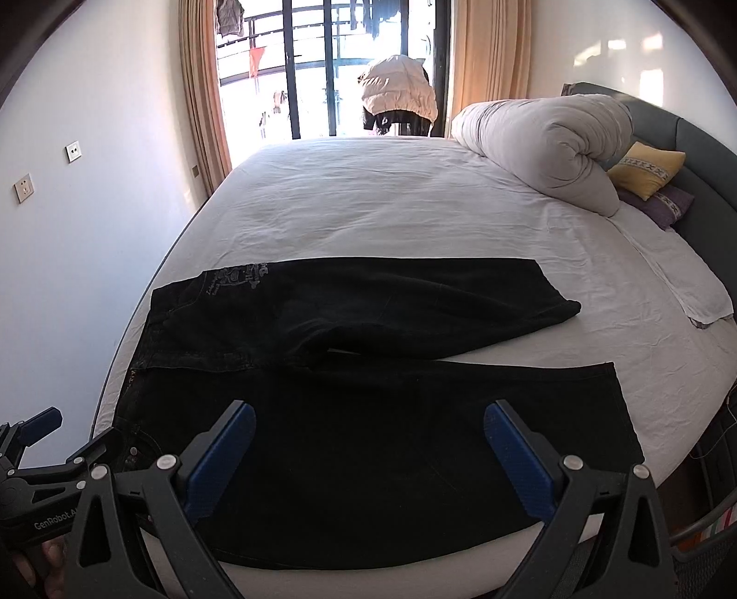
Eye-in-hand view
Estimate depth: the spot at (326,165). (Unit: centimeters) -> Approximately 89.5 cm.
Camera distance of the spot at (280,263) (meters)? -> Approximately 0.460 m.
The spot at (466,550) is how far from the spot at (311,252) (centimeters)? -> Estimated: 51.0 cm.
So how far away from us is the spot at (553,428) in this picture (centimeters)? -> 26.1 cm, roughly.
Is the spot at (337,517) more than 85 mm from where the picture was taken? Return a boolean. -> True
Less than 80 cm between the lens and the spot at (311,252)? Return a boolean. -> True
